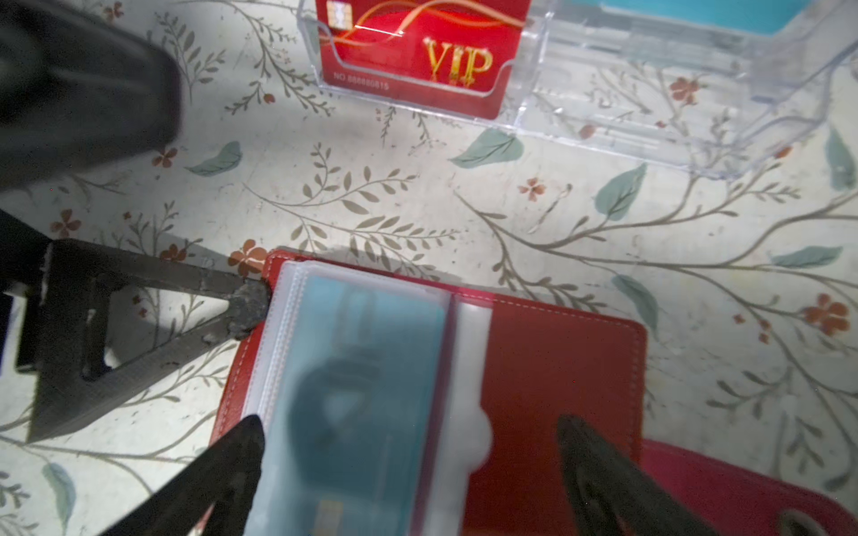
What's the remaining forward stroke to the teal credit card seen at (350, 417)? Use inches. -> About 0.5 in.
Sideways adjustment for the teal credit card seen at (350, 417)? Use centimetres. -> 2.2 cm left.
